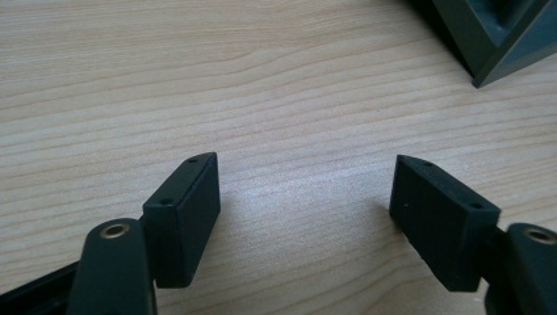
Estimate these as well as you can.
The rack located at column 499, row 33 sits 5.1 in from the camera.
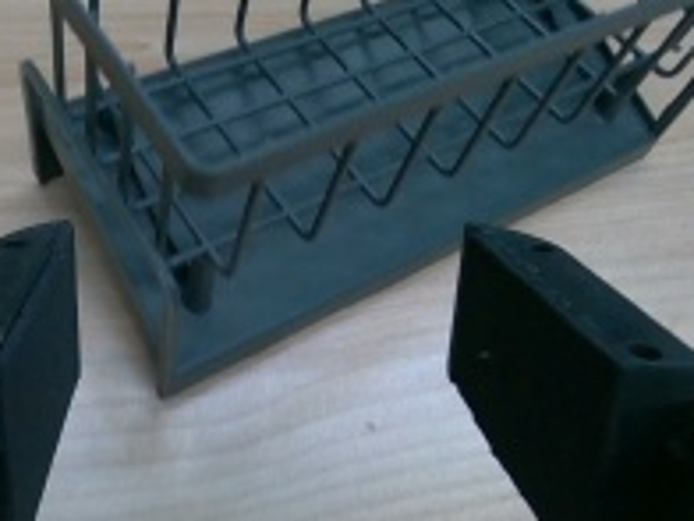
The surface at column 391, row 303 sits 10.6 in from the camera.
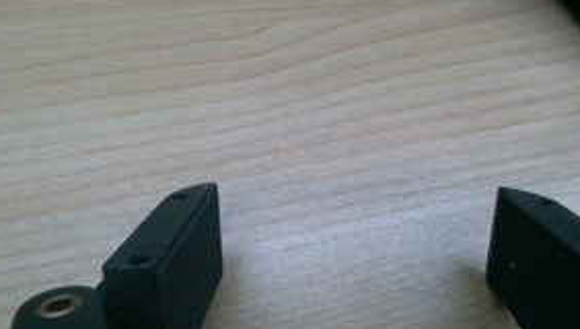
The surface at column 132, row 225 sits 4.6 in from the camera.
